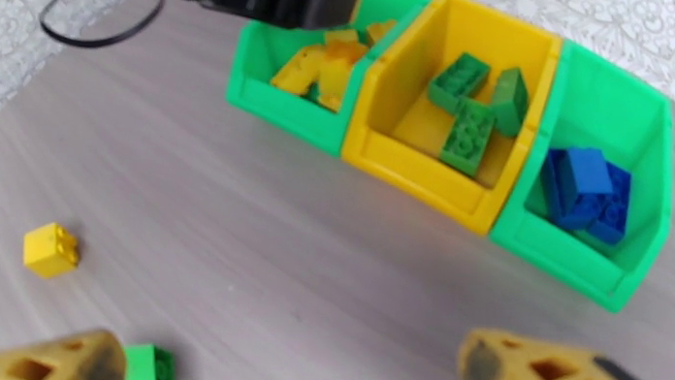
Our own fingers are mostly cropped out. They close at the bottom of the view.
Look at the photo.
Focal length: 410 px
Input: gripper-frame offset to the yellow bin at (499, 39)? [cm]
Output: Right by 17.7 cm; up by 3.4 cm; forward by 26.9 cm
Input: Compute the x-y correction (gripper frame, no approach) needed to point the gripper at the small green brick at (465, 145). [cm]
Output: Right by 12.7 cm; down by 4.1 cm
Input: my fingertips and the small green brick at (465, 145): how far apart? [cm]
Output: Approx. 24.7 cm
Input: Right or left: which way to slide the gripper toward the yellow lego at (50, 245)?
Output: Left
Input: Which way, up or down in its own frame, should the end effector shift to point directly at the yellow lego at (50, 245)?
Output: Down
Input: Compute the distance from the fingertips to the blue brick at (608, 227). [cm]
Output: Approx. 27.0 cm
